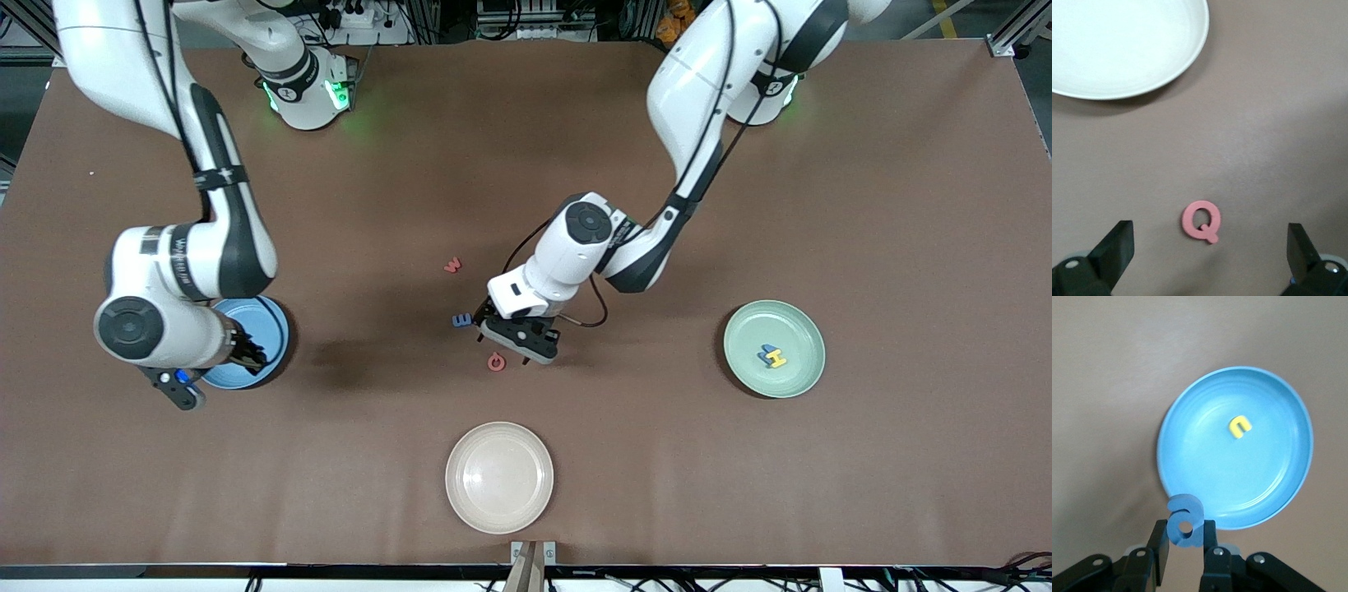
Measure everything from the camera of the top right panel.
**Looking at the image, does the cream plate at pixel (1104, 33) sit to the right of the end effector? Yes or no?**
no

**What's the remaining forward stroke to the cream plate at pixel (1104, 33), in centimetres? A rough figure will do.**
11 cm

